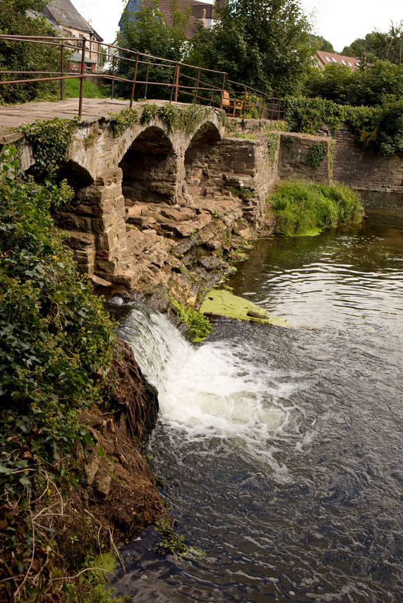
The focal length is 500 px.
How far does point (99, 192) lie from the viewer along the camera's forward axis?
25.2ft

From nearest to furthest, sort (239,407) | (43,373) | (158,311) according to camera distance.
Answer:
(43,373), (239,407), (158,311)

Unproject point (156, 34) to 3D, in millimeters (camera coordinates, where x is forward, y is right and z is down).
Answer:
(19908, -1799, -10649)

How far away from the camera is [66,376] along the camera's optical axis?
384 centimetres

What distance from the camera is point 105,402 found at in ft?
16.1

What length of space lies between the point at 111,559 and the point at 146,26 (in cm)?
2051

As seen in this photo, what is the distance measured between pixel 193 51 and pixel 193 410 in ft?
62.3

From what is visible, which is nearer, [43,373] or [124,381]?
[43,373]

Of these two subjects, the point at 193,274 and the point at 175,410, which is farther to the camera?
the point at 193,274

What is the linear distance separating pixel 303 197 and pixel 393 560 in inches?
572

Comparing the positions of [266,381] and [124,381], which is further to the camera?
[266,381]

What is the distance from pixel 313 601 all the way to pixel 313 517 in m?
0.91

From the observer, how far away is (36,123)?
5.75 metres

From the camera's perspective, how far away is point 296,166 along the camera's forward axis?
20.5 meters

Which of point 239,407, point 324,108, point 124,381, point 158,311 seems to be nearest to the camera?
point 124,381

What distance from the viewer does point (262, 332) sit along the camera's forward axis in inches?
344

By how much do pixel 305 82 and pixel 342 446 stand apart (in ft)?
81.6

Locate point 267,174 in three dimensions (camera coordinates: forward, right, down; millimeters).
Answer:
(17517, 2319, -4480)

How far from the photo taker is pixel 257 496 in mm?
4960

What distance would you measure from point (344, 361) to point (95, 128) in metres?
5.18

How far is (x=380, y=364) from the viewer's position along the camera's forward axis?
25.7 feet

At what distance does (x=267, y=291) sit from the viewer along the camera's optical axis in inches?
428

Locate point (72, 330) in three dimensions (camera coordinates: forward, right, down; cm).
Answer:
(446, -115, 26)
